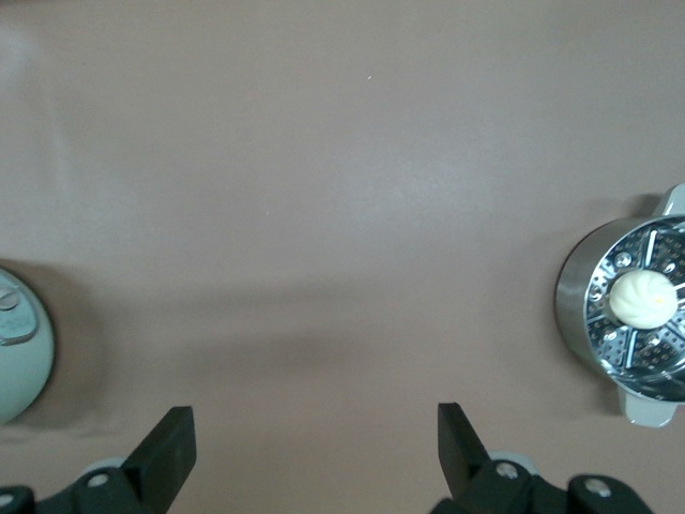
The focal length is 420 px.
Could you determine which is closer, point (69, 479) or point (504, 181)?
point (504, 181)

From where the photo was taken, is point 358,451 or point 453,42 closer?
point 453,42

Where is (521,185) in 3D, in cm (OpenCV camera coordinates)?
(24.7, -10.2, 57.8)

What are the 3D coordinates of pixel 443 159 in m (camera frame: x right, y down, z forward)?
(0.138, -0.139, 0.578)

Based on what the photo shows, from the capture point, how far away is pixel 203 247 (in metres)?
0.60

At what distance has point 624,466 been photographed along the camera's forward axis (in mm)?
601

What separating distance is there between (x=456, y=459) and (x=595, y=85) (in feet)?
2.02

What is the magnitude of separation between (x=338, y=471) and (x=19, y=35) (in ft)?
2.55

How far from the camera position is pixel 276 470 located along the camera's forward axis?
24.30 inches

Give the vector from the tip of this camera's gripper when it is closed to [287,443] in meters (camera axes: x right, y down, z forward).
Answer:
(-0.075, 0.216, 0.450)

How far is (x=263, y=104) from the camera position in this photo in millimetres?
579

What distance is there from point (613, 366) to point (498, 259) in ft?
0.75

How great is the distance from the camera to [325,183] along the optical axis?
585 mm

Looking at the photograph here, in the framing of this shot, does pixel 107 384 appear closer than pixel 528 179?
No

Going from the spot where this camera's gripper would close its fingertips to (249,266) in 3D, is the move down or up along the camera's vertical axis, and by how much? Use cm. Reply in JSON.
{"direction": "up", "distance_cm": 4.9}

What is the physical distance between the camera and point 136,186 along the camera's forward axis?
594 mm

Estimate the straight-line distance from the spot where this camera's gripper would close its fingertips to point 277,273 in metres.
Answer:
0.44

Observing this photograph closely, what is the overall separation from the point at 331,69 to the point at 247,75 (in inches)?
4.62

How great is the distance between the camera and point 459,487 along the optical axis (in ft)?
0.40

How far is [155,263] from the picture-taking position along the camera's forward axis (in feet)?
1.97

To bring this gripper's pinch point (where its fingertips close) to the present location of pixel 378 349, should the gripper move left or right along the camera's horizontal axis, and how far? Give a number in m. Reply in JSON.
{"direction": "right", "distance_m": 0.059}

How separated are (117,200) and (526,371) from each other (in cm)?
64.1

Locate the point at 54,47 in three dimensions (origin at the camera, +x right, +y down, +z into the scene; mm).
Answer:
(-413, -299, 583)

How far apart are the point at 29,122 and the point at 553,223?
763 mm

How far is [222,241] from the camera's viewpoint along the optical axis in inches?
23.45
